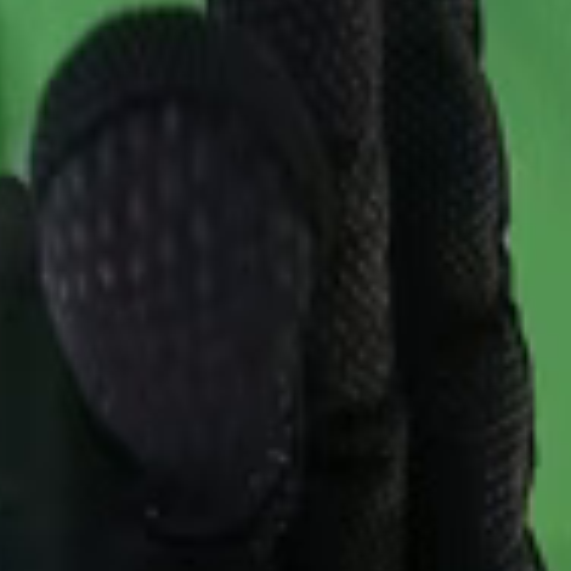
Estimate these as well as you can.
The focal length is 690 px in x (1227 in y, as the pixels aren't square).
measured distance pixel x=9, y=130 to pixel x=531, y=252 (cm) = 89.7
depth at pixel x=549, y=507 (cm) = 122.9
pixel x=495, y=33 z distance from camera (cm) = 110.1
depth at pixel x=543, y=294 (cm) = 116.6
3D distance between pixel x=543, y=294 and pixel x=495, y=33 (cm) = 26.1
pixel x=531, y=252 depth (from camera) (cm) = 115.5
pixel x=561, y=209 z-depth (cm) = 114.5
